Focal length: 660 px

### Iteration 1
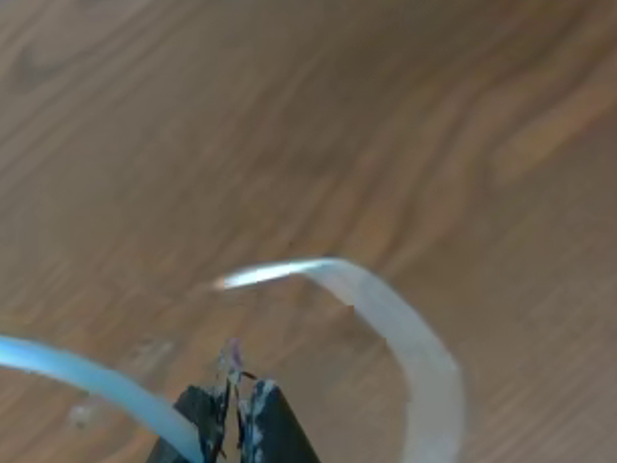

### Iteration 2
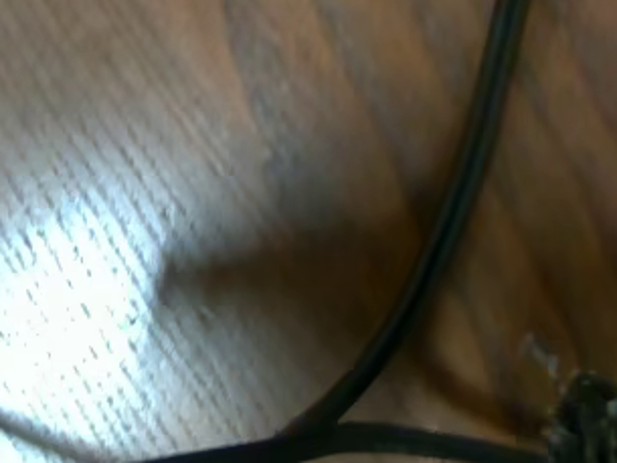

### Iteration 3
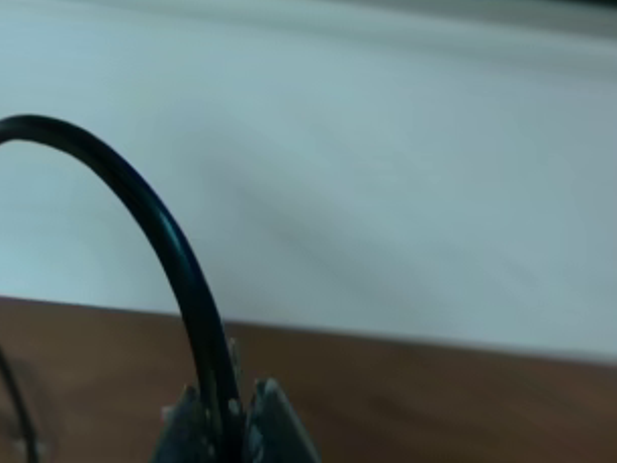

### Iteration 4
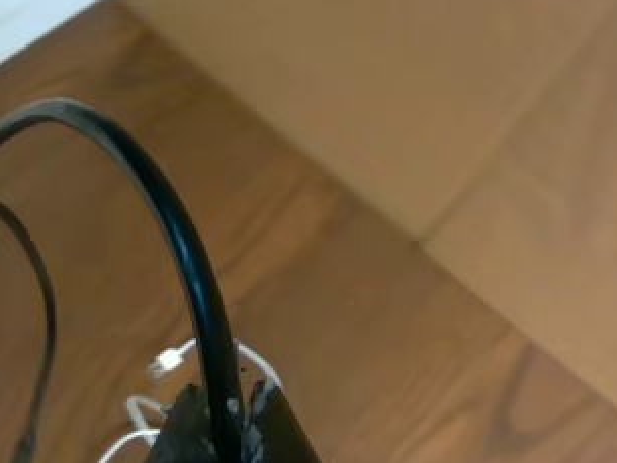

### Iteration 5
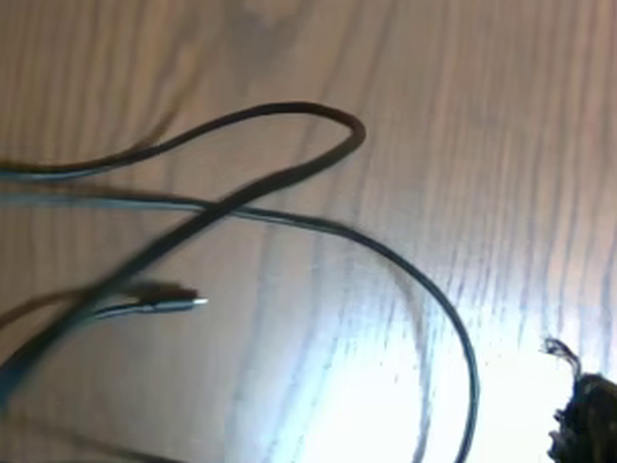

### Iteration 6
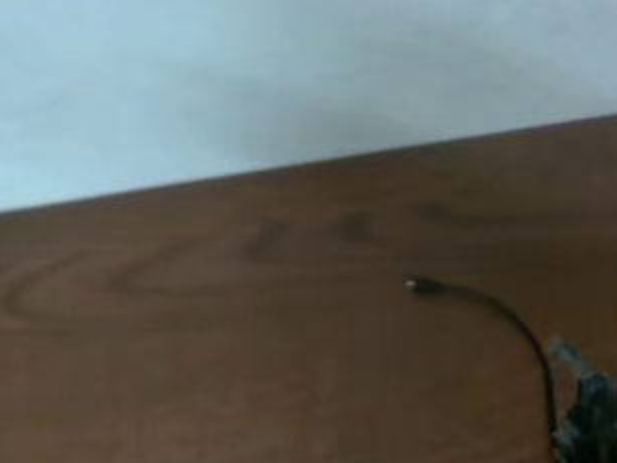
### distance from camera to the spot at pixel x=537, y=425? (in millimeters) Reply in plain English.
The distance from the camera to the spot at pixel x=537, y=425 comes out to 545 mm.

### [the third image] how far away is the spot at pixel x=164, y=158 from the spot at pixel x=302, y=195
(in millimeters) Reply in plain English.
The real-world distance between the spot at pixel x=302, y=195 and the spot at pixel x=164, y=158 is approximately 124 mm.

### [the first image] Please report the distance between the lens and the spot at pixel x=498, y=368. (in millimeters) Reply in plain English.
The distance from the camera to the spot at pixel x=498, y=368 is 309 mm.

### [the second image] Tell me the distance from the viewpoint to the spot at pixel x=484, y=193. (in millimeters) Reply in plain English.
In camera coordinates, the spot at pixel x=484, y=193 has a depth of 124 mm.

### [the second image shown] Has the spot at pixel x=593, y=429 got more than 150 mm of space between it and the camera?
no

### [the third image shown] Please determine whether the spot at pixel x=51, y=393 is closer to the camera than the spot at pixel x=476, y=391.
yes

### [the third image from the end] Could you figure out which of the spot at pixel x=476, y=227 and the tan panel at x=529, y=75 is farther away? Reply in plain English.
Of the spot at pixel x=476, y=227 and the tan panel at x=529, y=75, the more distant from the viewpoint is the spot at pixel x=476, y=227.

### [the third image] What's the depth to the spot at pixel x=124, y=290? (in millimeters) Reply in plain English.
The estimated depth of the spot at pixel x=124, y=290 from the camera is 655 mm.

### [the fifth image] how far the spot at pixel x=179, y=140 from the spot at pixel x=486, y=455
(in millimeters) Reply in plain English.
The actual distance between the spot at pixel x=179, y=140 and the spot at pixel x=486, y=455 is close to 237 mm.

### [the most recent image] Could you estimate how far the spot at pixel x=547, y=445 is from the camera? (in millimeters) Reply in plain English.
Relative to the camera, the spot at pixel x=547, y=445 sits at a depth of 538 mm.

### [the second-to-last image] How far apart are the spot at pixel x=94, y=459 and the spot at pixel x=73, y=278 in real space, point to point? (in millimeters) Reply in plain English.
Taking depth into account, the spot at pixel x=94, y=459 and the spot at pixel x=73, y=278 are 90 mm apart.

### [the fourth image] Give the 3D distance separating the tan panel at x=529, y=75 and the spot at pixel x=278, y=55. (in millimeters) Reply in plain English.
Measured in 3D, the distance from the tan panel at x=529, y=75 to the spot at pixel x=278, y=55 is 224 mm.

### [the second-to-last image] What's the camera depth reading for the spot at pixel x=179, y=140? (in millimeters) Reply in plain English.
From where the picture was taken, the spot at pixel x=179, y=140 is about 312 mm away.

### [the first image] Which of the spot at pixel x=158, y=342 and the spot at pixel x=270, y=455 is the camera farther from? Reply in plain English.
Given the spot at pixel x=158, y=342 and the spot at pixel x=270, y=455, the farther one from the lens is the spot at pixel x=158, y=342.

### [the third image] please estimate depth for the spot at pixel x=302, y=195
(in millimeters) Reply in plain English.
In camera coordinates, the spot at pixel x=302, y=195 has a depth of 575 mm.

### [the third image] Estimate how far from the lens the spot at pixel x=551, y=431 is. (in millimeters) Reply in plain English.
The depth of the spot at pixel x=551, y=431 is 717 mm.

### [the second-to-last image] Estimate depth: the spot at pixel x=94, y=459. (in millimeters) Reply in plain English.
The depth of the spot at pixel x=94, y=459 is 311 mm.

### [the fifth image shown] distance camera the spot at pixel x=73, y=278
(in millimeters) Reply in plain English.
The estimated depth of the spot at pixel x=73, y=278 from the camera is 302 mm.

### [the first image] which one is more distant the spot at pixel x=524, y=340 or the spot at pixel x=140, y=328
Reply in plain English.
For the spot at pixel x=524, y=340 versus the spot at pixel x=140, y=328, the deeper object is the spot at pixel x=140, y=328.

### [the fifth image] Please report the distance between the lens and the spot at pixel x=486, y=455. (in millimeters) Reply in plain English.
The spot at pixel x=486, y=455 lies at roughly 374 mm from the camera.

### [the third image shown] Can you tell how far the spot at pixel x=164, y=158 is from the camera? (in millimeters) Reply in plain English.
The spot at pixel x=164, y=158 appears at a camera distance of 529 mm.

